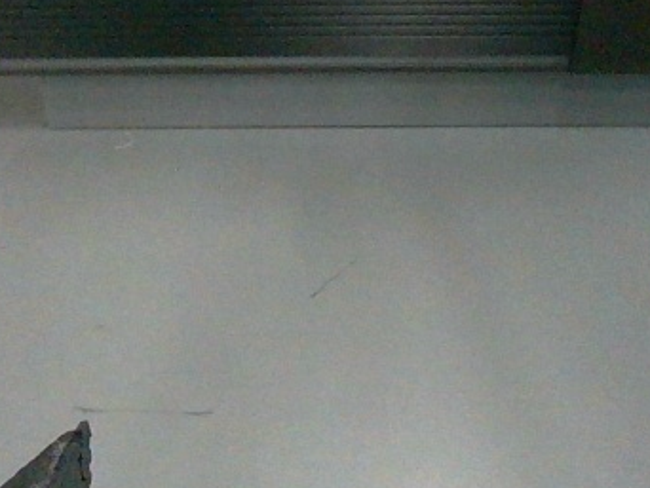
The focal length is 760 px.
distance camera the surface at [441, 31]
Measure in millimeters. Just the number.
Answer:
1653
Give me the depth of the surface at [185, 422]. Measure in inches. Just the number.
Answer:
38.6
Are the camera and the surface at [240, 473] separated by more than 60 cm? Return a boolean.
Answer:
true
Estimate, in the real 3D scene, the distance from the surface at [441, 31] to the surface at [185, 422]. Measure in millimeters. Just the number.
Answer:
1055
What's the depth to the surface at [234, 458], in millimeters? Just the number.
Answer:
921
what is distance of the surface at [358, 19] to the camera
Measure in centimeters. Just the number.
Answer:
164.0
